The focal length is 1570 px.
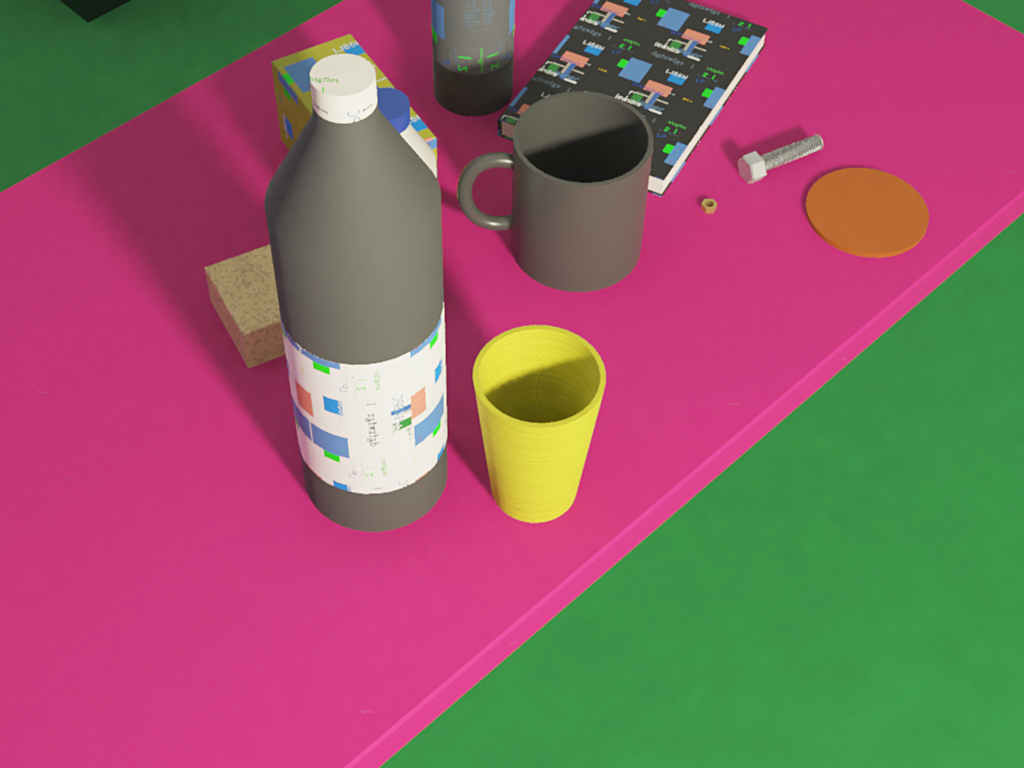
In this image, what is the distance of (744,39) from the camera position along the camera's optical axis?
1.210m

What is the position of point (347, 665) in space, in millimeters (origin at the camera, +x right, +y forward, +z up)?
(-92, 881, -158)

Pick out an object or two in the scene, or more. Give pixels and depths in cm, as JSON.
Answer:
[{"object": "mug", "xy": [568, 215], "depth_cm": 100.8}, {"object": "bolt", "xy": [775, 158], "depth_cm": 113.0}]

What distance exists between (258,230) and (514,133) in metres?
0.202

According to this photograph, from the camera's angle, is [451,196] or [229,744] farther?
[451,196]

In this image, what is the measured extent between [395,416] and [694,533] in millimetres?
1076

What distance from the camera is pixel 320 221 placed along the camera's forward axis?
751 millimetres

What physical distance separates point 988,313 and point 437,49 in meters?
1.205

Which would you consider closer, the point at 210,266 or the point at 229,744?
the point at 229,744

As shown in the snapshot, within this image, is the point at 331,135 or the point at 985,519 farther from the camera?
the point at 985,519

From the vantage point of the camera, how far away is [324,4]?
250.9 centimetres

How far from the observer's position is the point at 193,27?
246.7 cm

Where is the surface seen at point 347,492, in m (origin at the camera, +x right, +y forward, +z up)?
(-0.095, 0.909, -0.063)

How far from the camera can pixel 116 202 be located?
110.9 centimetres

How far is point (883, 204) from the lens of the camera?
3.660 feet

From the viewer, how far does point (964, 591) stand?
1838 mm

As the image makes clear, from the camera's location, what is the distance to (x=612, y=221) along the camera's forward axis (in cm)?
101.7

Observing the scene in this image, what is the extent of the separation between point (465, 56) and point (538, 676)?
0.845m
